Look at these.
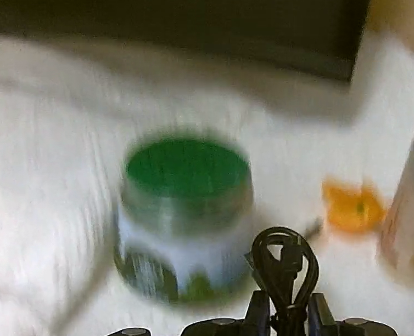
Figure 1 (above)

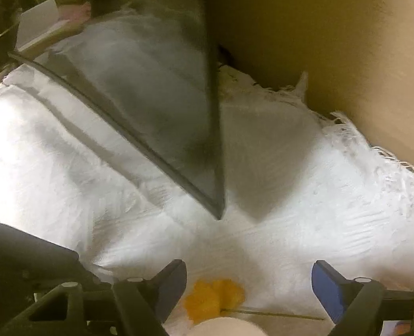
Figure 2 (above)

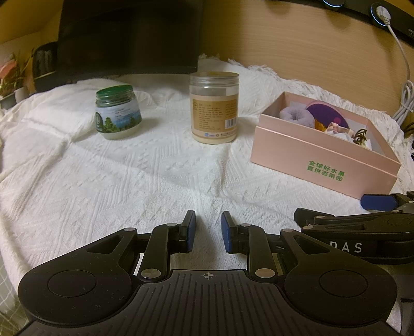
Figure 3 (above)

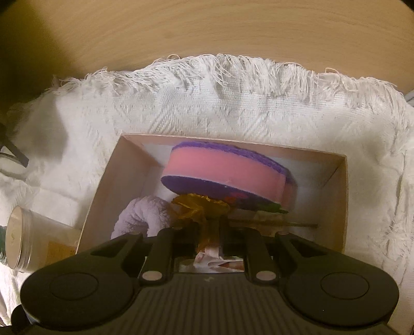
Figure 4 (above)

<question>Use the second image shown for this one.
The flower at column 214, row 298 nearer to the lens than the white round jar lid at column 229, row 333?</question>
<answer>nope</answer>
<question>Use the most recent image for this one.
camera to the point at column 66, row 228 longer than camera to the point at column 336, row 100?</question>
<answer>yep</answer>
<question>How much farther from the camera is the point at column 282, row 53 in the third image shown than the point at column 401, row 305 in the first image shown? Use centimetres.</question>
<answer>15.3 centimeters</answer>
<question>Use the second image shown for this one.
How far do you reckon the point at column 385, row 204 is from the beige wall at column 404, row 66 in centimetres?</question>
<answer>11.7 centimeters</answer>
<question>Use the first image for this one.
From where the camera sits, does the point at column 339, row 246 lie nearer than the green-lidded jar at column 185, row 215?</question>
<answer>nope</answer>
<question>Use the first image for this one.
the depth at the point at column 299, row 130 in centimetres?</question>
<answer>38.9 centimeters</answer>
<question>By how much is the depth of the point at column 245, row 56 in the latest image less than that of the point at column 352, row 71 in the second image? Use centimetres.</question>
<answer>7.1 centimeters</answer>
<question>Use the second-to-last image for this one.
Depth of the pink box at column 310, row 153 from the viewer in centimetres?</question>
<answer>18.9 centimeters</answer>
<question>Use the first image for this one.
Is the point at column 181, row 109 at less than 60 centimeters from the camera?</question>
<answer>yep</answer>
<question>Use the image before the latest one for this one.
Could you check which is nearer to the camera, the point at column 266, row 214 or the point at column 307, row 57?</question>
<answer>the point at column 266, row 214</answer>
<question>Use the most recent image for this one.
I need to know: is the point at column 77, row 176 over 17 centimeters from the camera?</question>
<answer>yep</answer>
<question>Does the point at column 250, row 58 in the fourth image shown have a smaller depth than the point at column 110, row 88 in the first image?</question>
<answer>yep</answer>
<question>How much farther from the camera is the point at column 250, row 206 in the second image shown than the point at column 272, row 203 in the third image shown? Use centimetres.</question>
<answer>12.3 centimeters</answer>
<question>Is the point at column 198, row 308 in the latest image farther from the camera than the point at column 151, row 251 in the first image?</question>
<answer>nope</answer>
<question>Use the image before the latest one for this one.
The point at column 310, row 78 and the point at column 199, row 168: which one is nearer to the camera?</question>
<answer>the point at column 199, row 168</answer>
